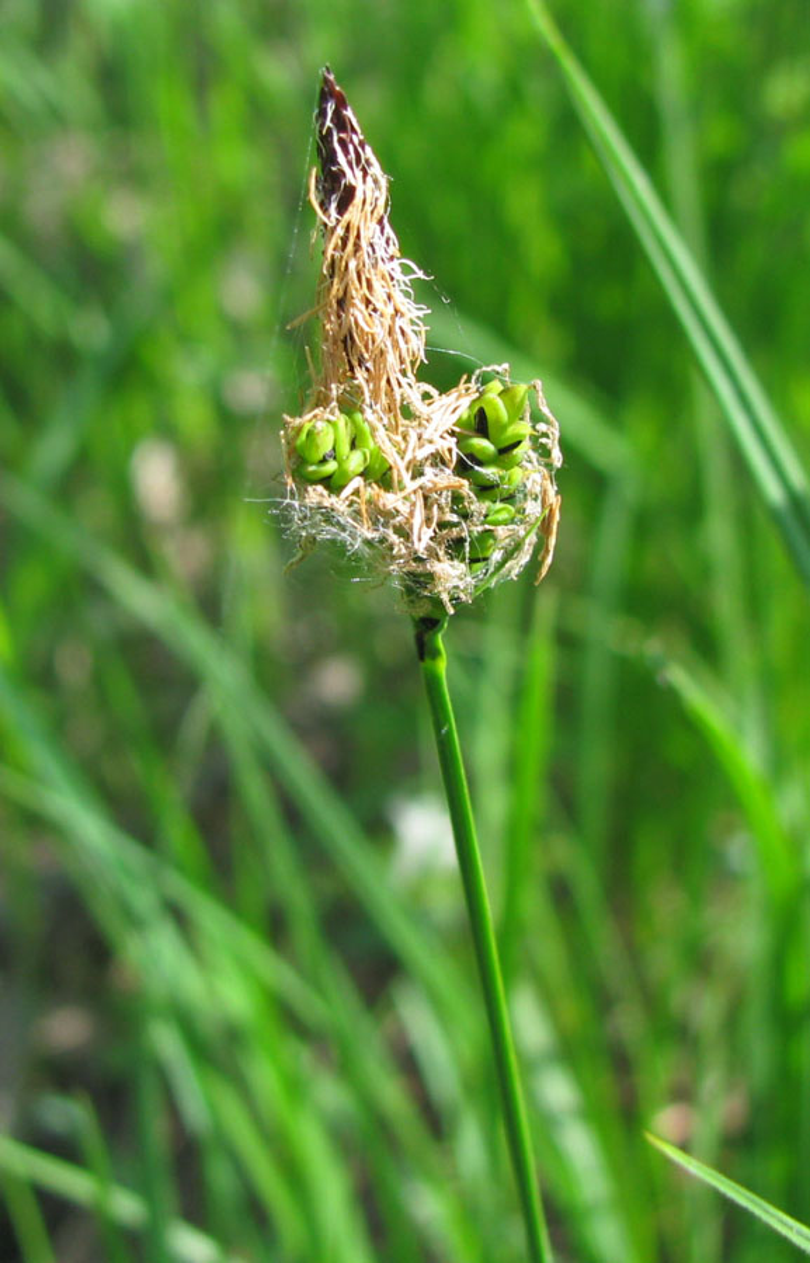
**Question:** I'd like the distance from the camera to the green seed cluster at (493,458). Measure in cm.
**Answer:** 8.6cm

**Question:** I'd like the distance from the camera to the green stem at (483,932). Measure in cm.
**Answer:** 8.8cm

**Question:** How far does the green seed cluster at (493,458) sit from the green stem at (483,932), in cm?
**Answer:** 2.3cm

